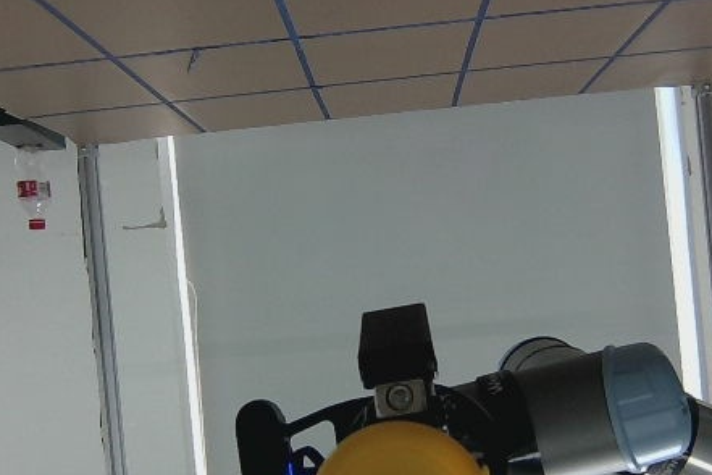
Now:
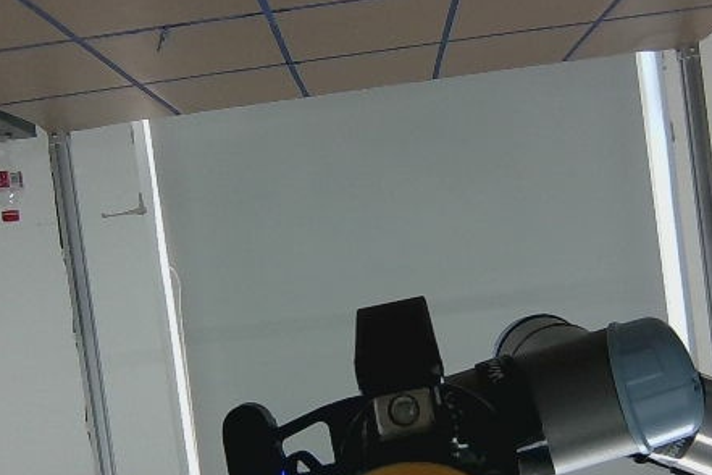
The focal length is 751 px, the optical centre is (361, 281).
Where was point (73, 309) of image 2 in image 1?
[93, 316]
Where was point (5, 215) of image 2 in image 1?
[32, 223]
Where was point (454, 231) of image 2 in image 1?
[469, 256]
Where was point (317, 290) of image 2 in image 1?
[331, 309]
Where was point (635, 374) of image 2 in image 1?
[626, 394]
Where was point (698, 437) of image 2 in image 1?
[690, 459]
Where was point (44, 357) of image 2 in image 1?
[60, 364]
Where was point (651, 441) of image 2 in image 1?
[640, 460]
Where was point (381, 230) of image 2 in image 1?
[397, 252]
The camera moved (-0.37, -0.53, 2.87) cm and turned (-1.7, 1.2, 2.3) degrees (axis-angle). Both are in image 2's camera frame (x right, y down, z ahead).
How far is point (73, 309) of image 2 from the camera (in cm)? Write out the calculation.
Match in image 1: (93, 316)
Lens distortion: small
Without the rotation = (93, 316) rotated by (1.7, -1.2, -2.3) degrees = (77, 305)
Parallax in x = 77 − 73 = 4 px, too small to triangulate
Depth ≈ 135.5 cm
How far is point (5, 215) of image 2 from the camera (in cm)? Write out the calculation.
Match in image 1: (32, 223)
Lens distortion: small
Without the rotation = (32, 223) rotated by (1.7, -1.2, -2.3) degrees = (10, 214)
Parallax in x = 10 − 5 = 5 px, too small to triangulate
Depth ≈ 138.7 cm
